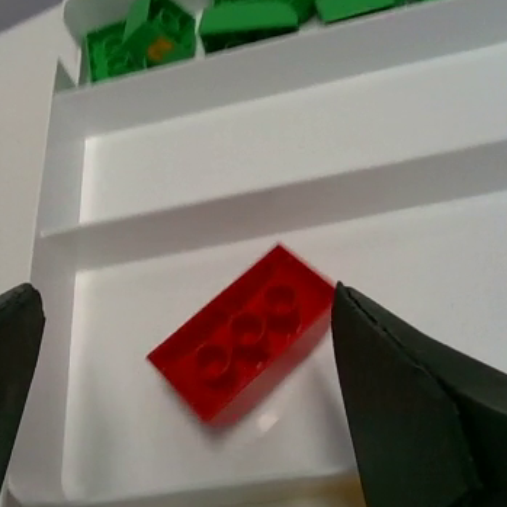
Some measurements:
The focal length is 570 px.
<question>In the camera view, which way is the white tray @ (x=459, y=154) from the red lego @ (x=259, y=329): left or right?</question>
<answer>right</answer>
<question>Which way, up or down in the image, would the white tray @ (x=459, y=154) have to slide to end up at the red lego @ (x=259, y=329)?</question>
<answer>down</answer>
